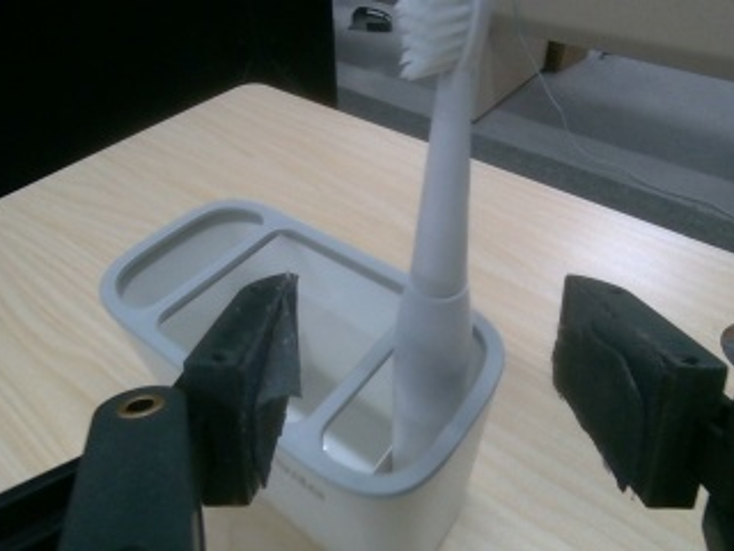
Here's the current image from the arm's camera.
1. What's the depth of the spot at (622,74) in this frame?
About 201.2 cm.
2. Checking: how far is the spot at (535,283) from my camera right now?
About 33.6 cm.
3. Work out how far the spot at (625,352) is from the camera's viewpoint.
About 7.5 cm.
4. What's the camera depth reading for the spot at (586,267)?
About 34.4 cm.
5. Please identify which of the spot at (714,483) and the spot at (707,141) is nearest the camera.
The spot at (714,483).
6. depth of the spot at (620,331)
About 7.6 cm.
